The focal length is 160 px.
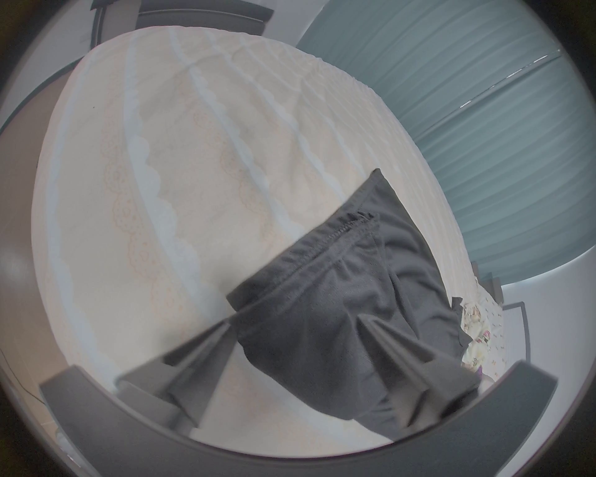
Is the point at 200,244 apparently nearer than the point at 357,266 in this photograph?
Yes

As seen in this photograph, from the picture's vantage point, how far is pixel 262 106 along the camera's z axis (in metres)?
0.149

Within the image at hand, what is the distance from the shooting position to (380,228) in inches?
6.96

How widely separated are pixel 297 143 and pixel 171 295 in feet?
0.555

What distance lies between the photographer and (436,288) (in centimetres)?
23.1

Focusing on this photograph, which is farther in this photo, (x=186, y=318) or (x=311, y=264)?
(x=311, y=264)

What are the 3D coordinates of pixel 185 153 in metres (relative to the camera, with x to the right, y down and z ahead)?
(-0.081, -0.062, 0.094)

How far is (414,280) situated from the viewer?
0.192m

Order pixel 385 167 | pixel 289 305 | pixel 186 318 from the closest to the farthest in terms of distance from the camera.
pixel 186 318
pixel 289 305
pixel 385 167

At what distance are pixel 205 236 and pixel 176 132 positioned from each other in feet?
0.298

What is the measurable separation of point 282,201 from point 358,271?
0.086m

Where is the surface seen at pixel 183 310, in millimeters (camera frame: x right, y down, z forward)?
(-61, 39, 71)

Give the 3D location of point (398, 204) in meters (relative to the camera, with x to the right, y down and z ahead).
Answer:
(0.161, -0.055, 0.227)

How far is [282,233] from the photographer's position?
116 millimetres

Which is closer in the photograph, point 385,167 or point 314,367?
point 314,367

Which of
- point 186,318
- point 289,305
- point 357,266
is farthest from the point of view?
point 357,266

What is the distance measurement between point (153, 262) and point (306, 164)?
0.149 meters

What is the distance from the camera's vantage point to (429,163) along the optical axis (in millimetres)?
1041

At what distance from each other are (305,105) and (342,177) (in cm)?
13.1

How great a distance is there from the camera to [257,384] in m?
0.074

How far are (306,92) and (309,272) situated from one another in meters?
0.298

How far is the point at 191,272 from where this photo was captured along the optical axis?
7.9cm

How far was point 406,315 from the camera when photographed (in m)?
0.154
